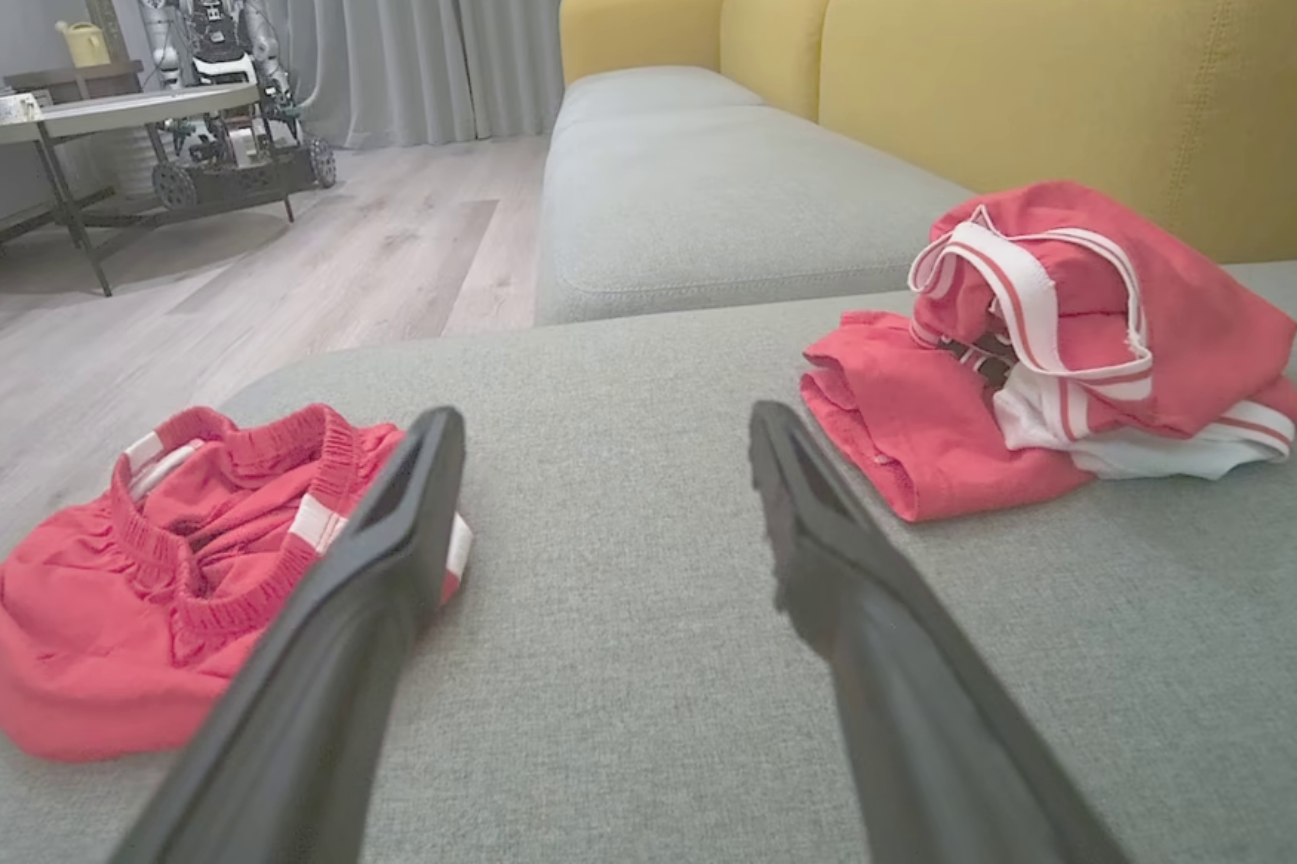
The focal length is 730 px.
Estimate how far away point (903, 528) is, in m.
0.304
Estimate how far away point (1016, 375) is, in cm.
33.0
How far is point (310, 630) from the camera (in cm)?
6.9
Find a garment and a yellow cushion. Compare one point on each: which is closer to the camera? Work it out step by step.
Garment: at (131, 600), depth ≈ 29.1 cm
Yellow cushion: at (1191, 45), depth ≈ 62.8 cm
Comparison: 29.1 < 62.8
Closer to the camera: garment
